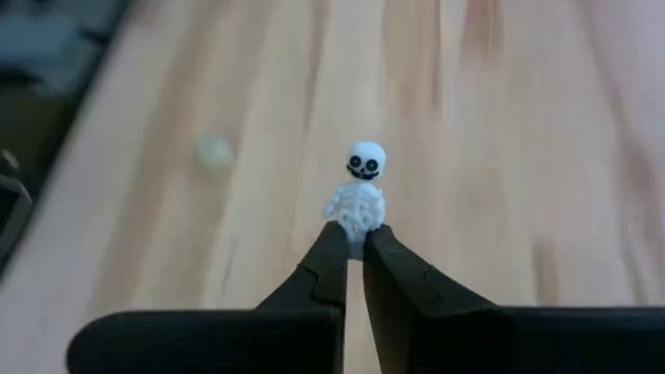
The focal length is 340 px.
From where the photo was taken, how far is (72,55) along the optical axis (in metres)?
0.287

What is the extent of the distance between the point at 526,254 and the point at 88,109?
1.030 ft

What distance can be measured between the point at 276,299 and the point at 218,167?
0.174 metres

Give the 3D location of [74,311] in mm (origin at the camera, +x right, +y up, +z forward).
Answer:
(-150, -73, 196)

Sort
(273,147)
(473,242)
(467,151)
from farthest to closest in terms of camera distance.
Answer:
(273,147) → (467,151) → (473,242)

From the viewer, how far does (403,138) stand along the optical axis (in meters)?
0.210

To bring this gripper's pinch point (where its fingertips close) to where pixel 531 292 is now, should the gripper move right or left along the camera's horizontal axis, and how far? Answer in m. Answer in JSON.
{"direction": "right", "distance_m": 0.088}

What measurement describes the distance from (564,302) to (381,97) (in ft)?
0.502

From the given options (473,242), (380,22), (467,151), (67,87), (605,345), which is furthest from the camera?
(67,87)

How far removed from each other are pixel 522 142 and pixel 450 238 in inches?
2.88

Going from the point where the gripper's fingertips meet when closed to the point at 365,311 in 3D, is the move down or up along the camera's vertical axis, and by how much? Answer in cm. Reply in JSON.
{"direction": "down", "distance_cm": 4.6}

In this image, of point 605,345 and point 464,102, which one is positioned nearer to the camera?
point 605,345

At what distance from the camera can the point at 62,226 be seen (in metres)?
0.220

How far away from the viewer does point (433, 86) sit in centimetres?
22.2

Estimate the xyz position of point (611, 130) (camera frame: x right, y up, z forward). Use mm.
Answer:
(161, 32, 193)

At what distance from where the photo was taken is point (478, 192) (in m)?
0.190

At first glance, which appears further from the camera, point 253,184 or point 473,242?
point 253,184

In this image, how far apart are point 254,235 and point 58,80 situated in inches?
8.95

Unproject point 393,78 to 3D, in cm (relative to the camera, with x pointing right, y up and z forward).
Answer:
(4.2, 7.2, 22.9)

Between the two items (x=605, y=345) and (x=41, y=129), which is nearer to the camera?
(x=605, y=345)

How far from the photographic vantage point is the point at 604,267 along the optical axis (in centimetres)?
16.6

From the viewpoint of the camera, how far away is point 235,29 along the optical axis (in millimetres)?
271

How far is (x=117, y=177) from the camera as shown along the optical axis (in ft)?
0.755

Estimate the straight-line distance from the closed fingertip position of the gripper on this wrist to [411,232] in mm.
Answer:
85

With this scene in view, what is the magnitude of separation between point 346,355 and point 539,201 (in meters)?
0.131

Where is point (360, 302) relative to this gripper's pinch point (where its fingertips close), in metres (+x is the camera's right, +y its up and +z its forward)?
(0.005, -0.042, 0.067)

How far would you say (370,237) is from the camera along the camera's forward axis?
95 millimetres
